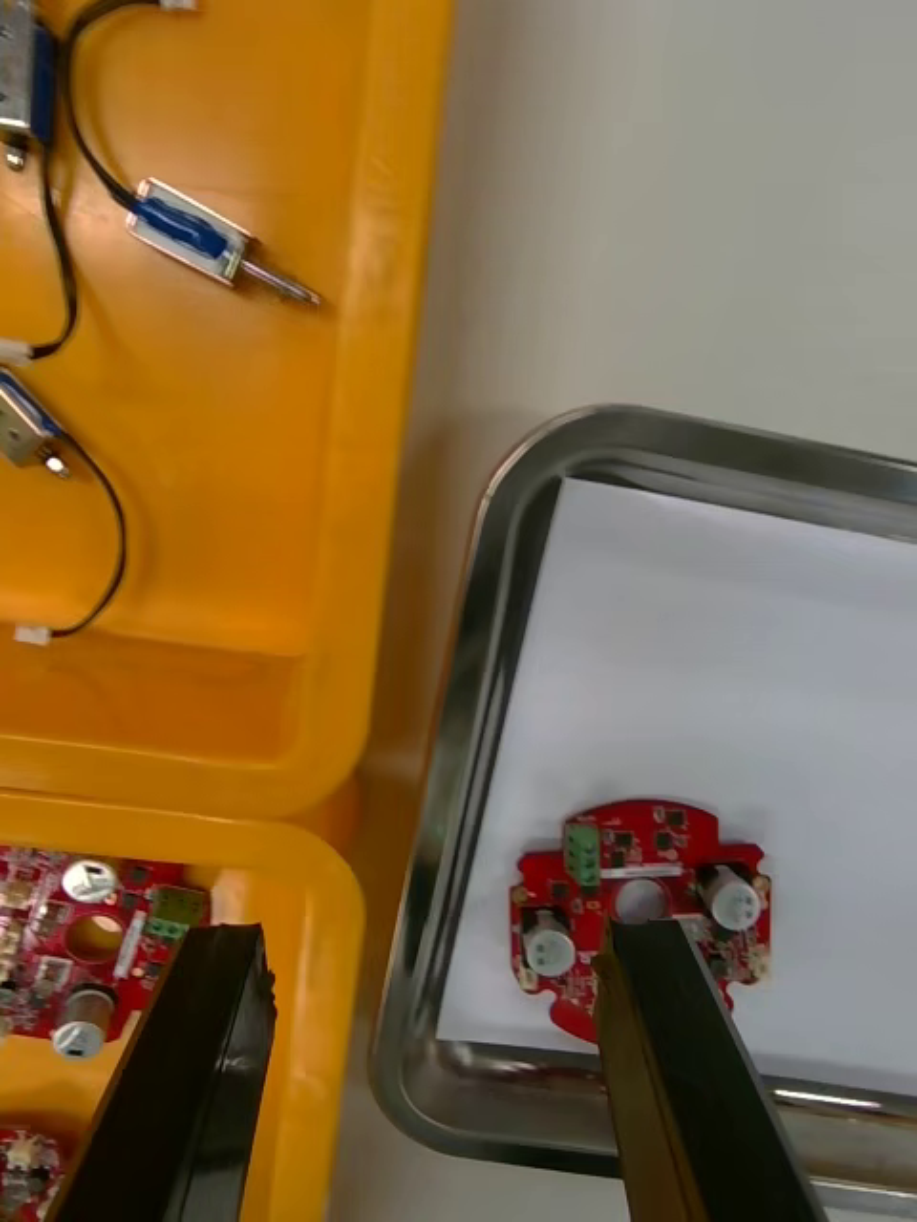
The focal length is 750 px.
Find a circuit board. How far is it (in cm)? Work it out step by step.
Location: (562, 909)
Edges: (511, 946), (770, 880)
Size in the image = sqrt((770 - 511)^2 + (946 - 880)^2) = 267 px
True size ≈ 9.4 cm
Distance from the camera = focal length * true size / size in the image = 750 * 9.4 / 267 = 26.4 cm
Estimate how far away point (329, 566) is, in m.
0.170
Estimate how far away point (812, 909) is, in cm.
27.1
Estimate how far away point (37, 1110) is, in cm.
28.1
